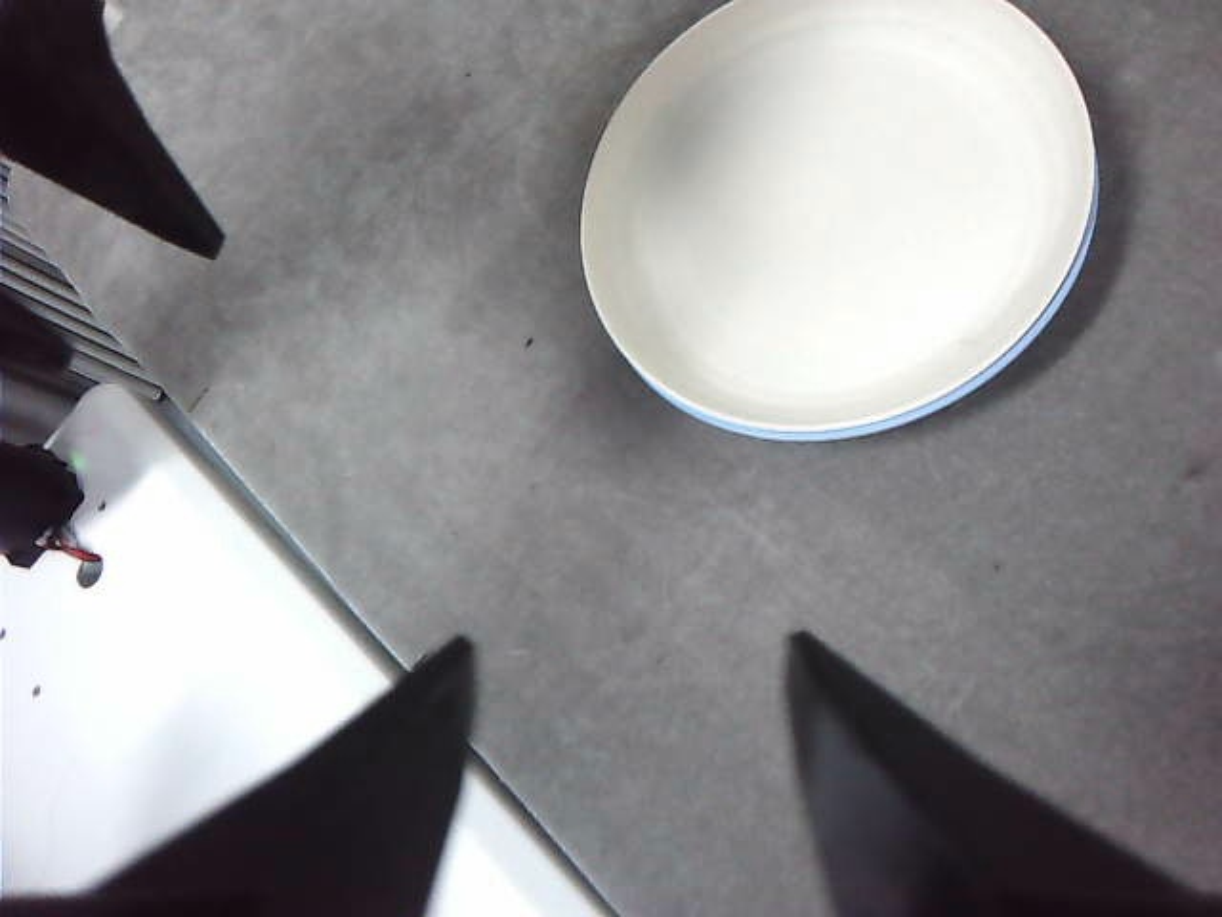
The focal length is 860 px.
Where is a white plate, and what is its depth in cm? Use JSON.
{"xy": [837, 211], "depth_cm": 36.8}
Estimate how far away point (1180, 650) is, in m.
0.280
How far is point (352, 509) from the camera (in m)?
0.423
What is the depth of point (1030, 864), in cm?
6.9
